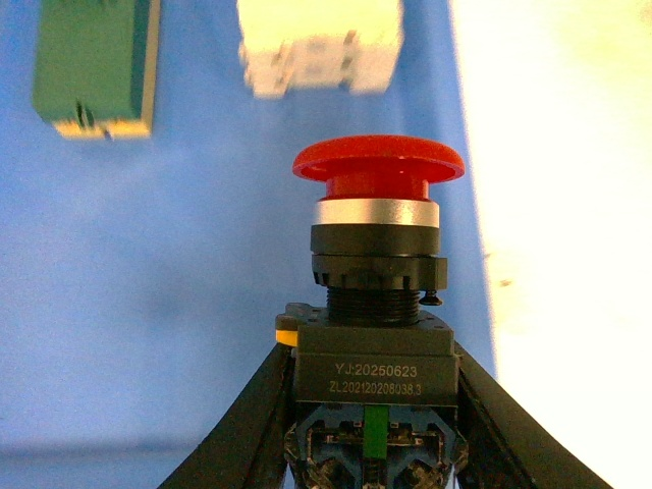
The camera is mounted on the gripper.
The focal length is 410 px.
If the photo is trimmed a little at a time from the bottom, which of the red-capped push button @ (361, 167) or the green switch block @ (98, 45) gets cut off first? the red-capped push button
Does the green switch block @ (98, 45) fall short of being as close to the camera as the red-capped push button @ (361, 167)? yes
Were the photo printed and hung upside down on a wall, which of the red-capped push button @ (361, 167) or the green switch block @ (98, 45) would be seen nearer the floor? the green switch block
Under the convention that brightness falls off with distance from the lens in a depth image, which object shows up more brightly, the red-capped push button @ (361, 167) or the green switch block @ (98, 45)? the red-capped push button
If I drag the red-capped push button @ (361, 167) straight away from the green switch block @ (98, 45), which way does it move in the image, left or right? right
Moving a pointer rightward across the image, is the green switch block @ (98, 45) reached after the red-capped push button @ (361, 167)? no
